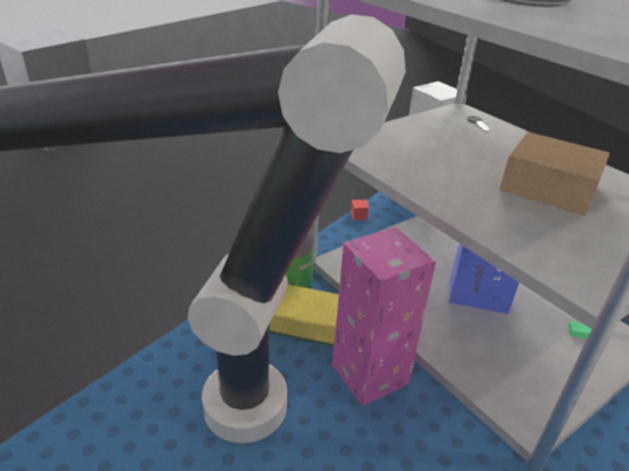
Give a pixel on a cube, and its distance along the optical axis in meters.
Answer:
[360, 209], 0.964 meters

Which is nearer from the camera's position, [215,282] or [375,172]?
[215,282]

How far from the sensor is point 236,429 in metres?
0.576

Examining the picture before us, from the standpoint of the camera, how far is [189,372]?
2.209ft

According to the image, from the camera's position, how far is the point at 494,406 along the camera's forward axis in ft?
2.070

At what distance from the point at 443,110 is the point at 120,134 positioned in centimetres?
56.3

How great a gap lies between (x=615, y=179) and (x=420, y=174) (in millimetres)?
255

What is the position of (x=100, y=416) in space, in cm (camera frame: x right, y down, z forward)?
(-24.7, 21.0, 61.6)

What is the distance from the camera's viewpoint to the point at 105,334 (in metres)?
1.899

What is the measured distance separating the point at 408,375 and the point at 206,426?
0.819 feet

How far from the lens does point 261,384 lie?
57.8 cm

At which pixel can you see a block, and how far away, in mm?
(578, 330), 727 mm

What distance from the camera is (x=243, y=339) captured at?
1.647 feet

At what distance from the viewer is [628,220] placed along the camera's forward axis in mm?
596

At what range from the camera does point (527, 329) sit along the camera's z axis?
74.1cm

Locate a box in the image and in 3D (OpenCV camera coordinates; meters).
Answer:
[380,312], at (0.070, 0.081, 0.556)

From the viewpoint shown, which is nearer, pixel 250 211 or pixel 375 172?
pixel 250 211

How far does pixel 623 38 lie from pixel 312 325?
46.7 centimetres

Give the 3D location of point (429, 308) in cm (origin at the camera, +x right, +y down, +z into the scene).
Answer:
(16.8, 10.6, 76.7)

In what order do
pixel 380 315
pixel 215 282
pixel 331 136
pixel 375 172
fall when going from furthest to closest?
1. pixel 375 172
2. pixel 380 315
3. pixel 215 282
4. pixel 331 136
